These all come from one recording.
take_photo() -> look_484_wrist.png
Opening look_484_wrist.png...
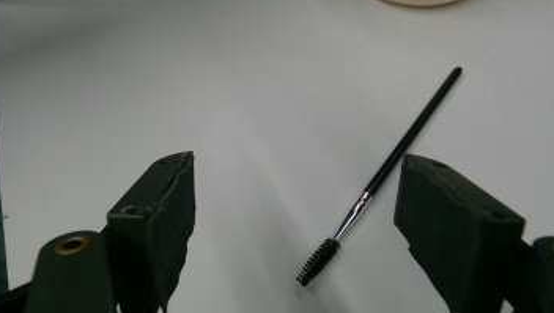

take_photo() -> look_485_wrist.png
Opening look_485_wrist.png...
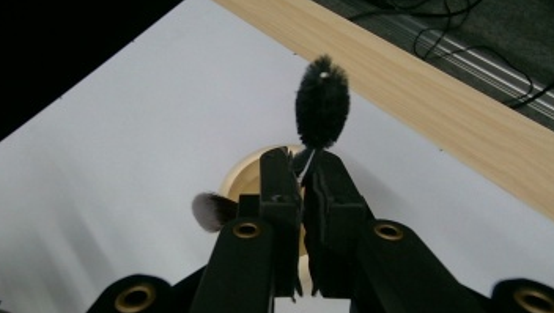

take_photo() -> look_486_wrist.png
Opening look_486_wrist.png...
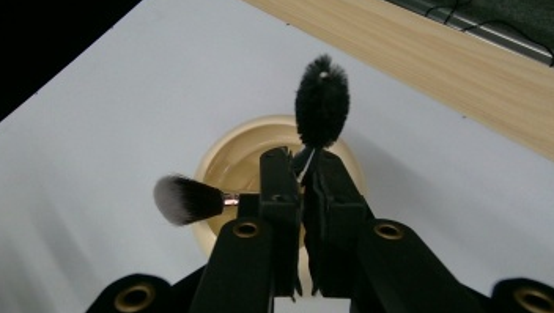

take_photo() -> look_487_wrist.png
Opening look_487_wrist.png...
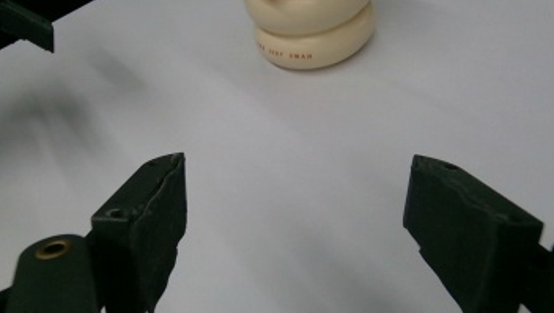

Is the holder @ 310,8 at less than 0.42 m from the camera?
Yes.

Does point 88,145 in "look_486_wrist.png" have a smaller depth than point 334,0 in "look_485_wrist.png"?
Yes.

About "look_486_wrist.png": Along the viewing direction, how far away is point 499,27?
1.116 m.

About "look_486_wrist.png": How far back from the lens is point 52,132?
0.379 m.

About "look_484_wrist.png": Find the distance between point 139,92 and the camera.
0.234 m.

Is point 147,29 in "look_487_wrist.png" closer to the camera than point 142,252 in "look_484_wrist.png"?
No.

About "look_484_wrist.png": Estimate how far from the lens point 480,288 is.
0.073 m.

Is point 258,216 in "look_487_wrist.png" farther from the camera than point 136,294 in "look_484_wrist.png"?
Yes.

